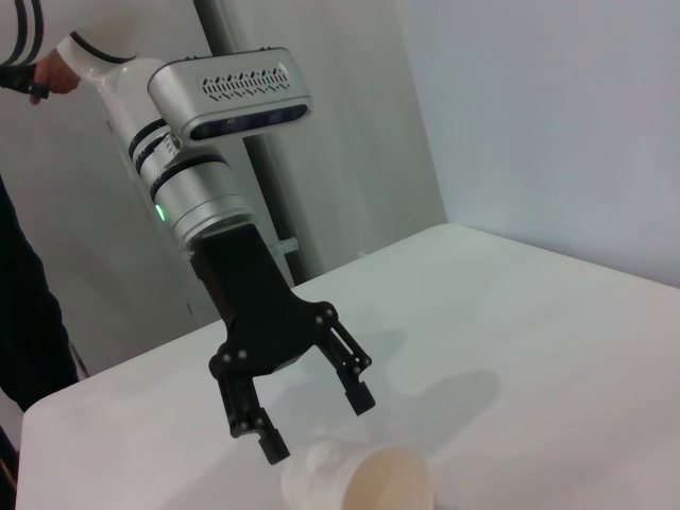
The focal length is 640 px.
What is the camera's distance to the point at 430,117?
0.86m

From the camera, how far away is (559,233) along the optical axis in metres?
0.73

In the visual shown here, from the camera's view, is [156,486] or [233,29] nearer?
[156,486]

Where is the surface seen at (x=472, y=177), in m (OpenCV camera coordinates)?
(0.162, -0.102, 0.832)

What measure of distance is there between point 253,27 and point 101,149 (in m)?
0.68

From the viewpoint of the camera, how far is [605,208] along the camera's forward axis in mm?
653

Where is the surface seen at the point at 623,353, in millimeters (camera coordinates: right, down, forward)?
(228, 80, 536)

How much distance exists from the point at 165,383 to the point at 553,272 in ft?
1.45

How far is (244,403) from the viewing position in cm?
39.9

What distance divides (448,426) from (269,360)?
179mm

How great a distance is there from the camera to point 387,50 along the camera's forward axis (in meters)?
1.32

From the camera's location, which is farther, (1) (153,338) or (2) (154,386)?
(1) (153,338)

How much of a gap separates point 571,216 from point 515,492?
364mm

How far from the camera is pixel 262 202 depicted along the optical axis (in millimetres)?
2456

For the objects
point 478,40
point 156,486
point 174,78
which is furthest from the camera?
point 478,40

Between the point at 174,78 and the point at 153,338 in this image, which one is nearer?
the point at 174,78

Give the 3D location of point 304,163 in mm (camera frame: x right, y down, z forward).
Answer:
(-134, -294, 2008)

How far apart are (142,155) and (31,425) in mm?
423

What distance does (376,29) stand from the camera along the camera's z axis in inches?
52.39

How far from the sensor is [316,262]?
2.33m

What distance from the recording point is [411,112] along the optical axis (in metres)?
1.33

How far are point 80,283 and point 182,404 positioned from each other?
1736mm

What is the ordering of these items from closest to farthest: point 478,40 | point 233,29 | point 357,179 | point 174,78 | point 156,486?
1. point 174,78
2. point 156,486
3. point 478,40
4. point 357,179
5. point 233,29
